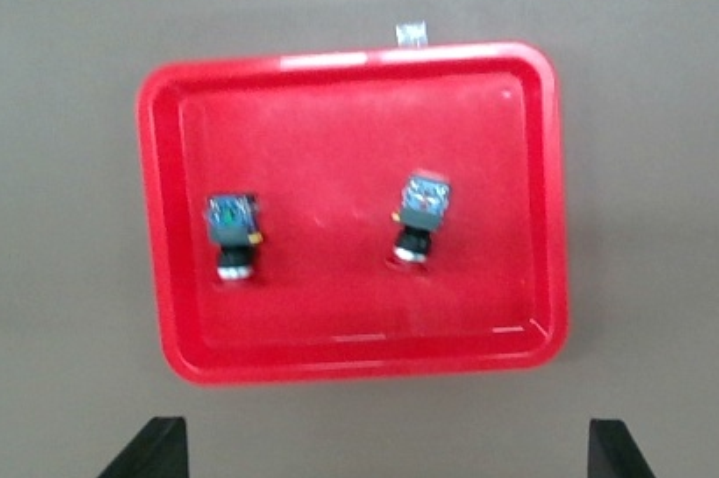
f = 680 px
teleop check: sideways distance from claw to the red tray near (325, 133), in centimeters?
7.9 centimeters to the left
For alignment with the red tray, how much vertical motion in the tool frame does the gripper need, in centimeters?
6.3 centimeters up
